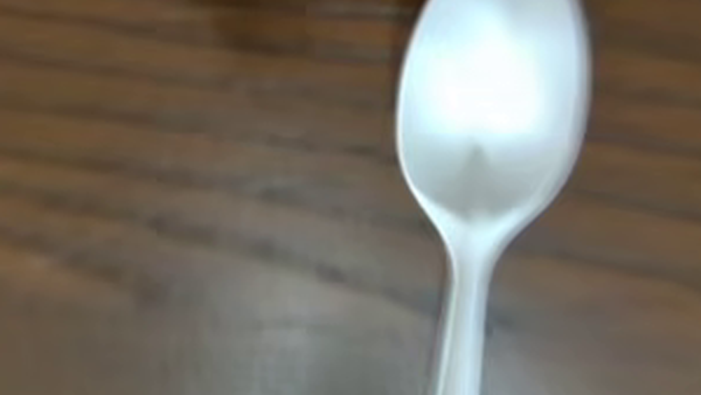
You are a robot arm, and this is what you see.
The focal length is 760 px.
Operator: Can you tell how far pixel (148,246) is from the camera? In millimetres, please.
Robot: 182
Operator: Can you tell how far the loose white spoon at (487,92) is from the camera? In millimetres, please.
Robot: 159
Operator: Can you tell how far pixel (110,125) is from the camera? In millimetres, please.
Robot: 175
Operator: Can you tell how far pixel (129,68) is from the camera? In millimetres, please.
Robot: 171
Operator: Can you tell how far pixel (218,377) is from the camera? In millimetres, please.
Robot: 191
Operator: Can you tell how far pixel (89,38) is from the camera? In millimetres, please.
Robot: 170
